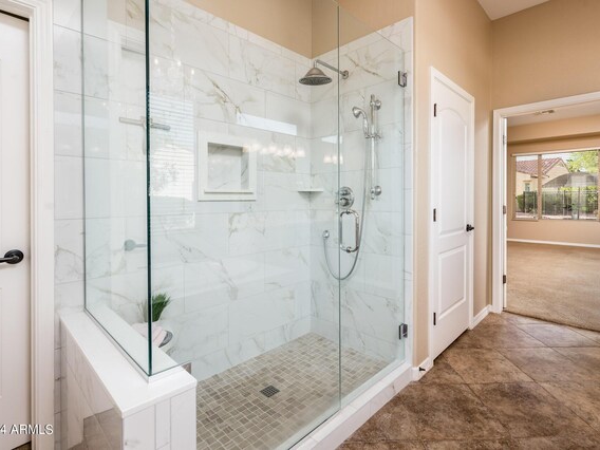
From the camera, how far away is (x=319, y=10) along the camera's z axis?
93.9 inches

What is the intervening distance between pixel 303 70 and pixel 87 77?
138cm

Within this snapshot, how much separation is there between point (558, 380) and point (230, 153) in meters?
2.66

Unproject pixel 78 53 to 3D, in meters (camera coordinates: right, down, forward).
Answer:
(-1.10, -0.86, 1.66)

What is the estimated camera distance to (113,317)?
1472 millimetres

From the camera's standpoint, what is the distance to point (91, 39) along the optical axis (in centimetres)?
163

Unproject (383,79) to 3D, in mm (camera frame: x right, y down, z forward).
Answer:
(575, -988, 2161)

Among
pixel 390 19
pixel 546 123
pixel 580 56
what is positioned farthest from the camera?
pixel 546 123

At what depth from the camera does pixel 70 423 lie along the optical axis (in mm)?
1514

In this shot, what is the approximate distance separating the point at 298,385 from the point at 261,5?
8.59 feet

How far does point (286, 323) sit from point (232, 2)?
2282 mm

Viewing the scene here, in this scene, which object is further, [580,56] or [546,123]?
[546,123]

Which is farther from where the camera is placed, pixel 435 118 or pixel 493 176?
pixel 493 176

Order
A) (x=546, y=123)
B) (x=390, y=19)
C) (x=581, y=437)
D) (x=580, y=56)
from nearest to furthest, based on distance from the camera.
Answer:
(x=581, y=437) < (x=390, y=19) < (x=580, y=56) < (x=546, y=123)

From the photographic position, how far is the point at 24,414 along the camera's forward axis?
163 cm

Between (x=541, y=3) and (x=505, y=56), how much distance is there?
0.49 metres

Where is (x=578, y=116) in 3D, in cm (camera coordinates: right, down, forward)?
(586, -228, 648)

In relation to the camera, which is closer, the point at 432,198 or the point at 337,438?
the point at 337,438

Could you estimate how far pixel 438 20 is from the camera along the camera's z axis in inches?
92.4

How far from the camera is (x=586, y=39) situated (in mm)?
2739

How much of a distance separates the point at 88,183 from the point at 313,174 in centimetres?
131

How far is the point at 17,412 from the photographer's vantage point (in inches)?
63.4

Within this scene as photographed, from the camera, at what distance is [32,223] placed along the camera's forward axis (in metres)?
1.56
